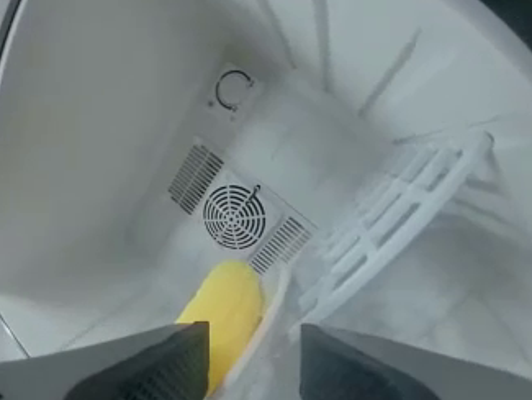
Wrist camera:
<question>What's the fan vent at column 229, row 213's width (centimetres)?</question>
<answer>7.9</answer>
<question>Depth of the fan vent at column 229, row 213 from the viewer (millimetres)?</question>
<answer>292</answer>
